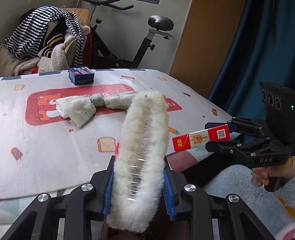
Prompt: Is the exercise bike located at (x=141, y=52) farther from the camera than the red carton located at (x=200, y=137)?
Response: yes

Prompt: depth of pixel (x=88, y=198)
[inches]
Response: about 2.8 in

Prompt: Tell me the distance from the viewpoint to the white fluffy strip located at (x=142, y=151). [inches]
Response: about 4.3 in

